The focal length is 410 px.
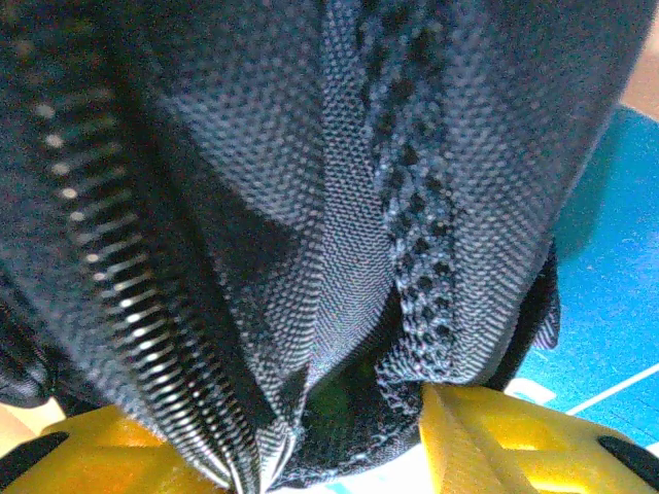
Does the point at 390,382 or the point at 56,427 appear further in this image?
the point at 390,382

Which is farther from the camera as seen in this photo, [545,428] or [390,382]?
[390,382]

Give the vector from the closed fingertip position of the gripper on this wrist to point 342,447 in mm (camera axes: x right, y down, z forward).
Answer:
(2, 14, 1)

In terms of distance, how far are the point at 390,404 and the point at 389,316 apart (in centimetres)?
2.2

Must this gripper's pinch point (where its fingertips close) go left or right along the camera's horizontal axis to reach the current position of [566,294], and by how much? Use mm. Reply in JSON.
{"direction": "right", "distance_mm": 50}

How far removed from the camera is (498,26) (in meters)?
0.04

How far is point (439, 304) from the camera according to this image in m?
0.07

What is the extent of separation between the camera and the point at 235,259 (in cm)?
5.6

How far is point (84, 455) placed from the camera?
0.06 meters

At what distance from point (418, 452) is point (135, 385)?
0.12 meters

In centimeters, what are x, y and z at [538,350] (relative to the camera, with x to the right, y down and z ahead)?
(5.1, 2.5, 9.8)

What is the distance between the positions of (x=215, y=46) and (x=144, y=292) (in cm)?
3.0

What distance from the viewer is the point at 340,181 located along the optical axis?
0.224 ft

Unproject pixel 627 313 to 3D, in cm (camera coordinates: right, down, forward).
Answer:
(6.2, 1.4, 8.3)

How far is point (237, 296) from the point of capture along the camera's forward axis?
0.190 feet

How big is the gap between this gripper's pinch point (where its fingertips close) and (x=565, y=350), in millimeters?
56

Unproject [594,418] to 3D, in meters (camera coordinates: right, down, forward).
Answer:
(0.068, 0.044, 0.102)

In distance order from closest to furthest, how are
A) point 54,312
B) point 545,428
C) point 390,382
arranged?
1. point 54,312
2. point 545,428
3. point 390,382

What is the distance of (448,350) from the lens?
0.232 ft

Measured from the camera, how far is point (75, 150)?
0.04m

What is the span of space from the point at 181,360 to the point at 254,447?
2.4cm

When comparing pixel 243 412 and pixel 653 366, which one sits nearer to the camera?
pixel 243 412

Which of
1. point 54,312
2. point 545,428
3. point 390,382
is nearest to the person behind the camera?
point 54,312

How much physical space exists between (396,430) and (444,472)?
2.0cm

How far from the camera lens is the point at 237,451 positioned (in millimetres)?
66
